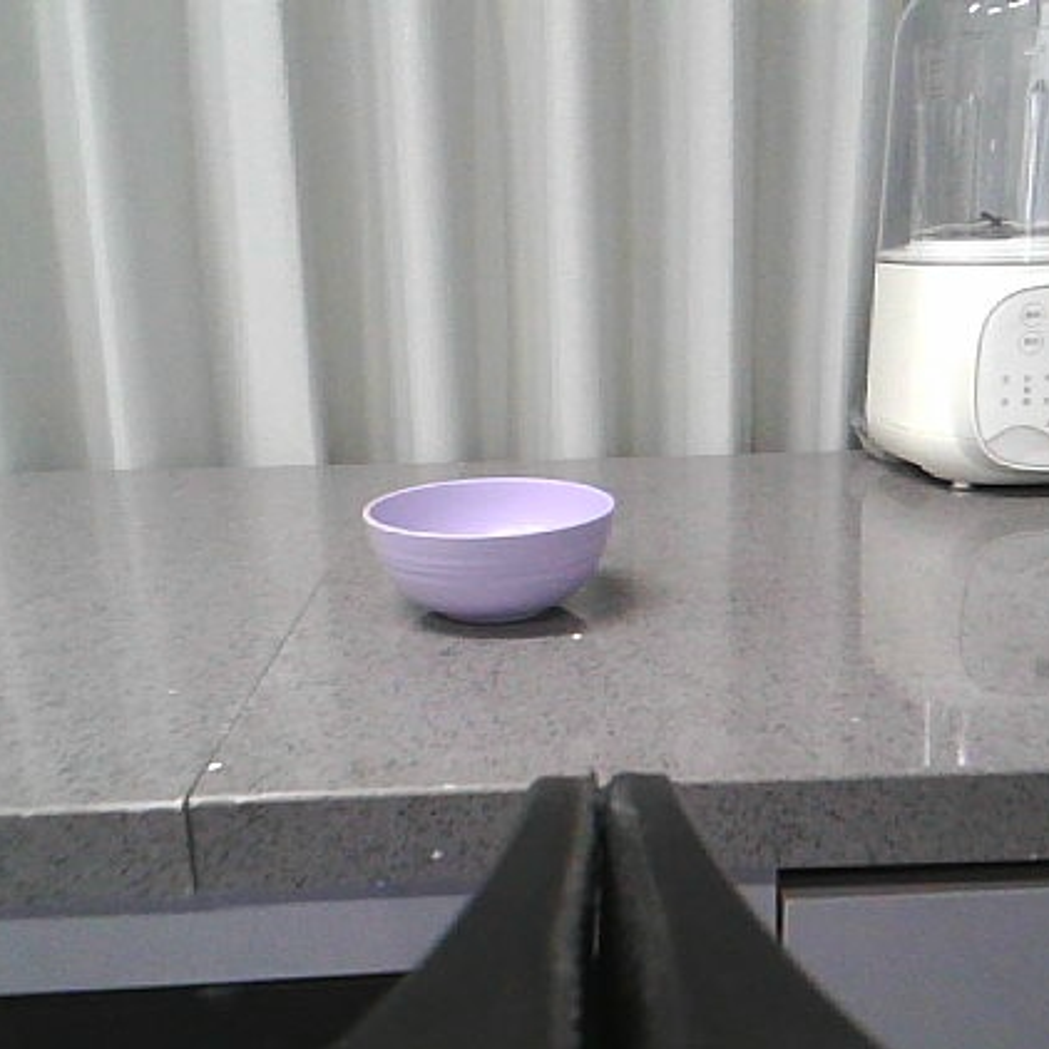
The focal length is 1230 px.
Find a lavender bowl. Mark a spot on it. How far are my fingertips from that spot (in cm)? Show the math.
Where the fingertips would meet: pixel (605, 863), depth ≈ 12.0 cm
Lavender bowl: pixel (488, 548), depth ≈ 60.1 cm
Forward = object depth - fingertip depth = 60.1 - 12.0 = 48.1 cm
Right of the fingertips ≈ -5.7 cm
Down from the fingertips ≈ -3.4 cm
Total distance = √(forward² + right² + down²) = √(48.1² + (-5.7)² + (-3.4)²) = 48.6 cm
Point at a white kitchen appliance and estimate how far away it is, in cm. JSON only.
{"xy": [1022, 311], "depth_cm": 86.1}
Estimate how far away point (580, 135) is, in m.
1.012
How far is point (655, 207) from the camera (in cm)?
105.3
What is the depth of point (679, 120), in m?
1.029
